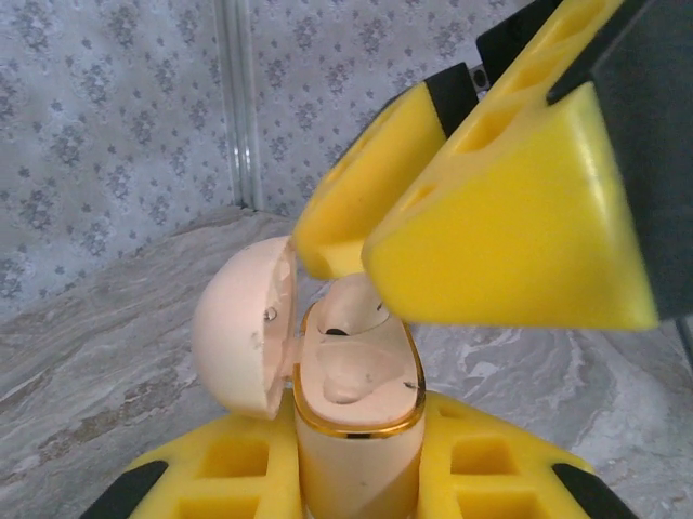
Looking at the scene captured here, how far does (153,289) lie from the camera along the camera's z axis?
1.769ft

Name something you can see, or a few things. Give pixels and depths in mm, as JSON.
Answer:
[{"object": "case", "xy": [357, 434], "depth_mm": 61}, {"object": "whitish earbud", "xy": [352, 314], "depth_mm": 86}]

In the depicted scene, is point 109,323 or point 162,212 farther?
point 162,212

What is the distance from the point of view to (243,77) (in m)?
0.74

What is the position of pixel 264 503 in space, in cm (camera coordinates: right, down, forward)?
(-1.1, 3.1, 5.4)

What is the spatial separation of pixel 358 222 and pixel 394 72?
610mm

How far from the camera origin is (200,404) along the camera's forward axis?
1.254ft

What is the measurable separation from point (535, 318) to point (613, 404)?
0.42m

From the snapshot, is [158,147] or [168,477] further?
[158,147]

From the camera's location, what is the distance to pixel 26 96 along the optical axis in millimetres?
468

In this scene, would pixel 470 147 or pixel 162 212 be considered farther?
pixel 162 212

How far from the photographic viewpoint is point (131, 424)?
1.184 ft

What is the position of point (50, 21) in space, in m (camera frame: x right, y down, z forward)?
(-0.341, -0.271, 0.476)

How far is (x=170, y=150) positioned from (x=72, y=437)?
0.46 metres

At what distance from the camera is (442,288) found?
2.49 inches

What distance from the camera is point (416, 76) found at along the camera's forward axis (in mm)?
635

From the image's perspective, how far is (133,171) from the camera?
0.62 m

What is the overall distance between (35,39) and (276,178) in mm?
420
